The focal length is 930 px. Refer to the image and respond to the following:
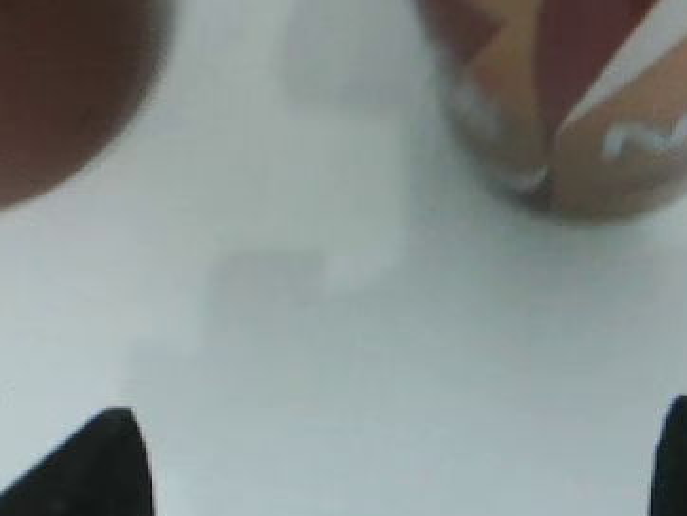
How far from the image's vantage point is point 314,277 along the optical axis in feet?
0.640

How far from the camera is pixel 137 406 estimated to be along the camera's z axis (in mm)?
199

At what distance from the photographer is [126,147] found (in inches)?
8.19

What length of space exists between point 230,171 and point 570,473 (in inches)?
3.72

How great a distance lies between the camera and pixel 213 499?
19.3 centimetres

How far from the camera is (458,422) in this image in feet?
0.606

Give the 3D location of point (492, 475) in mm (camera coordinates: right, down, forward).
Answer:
(29, 43, 182)

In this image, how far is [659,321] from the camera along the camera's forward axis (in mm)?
180

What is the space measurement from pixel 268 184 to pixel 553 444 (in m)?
0.080

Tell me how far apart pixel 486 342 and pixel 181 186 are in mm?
74

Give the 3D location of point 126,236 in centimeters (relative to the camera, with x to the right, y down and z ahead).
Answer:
(-4.6, -0.5, 20.5)

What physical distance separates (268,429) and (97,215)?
0.060 metres

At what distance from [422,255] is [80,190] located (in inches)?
3.01

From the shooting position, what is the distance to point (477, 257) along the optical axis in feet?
0.620

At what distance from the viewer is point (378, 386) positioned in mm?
189

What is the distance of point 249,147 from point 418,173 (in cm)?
3.7

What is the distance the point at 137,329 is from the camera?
0.201 m

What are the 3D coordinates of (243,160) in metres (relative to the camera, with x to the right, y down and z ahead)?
(-0.021, -0.021, 0.202)
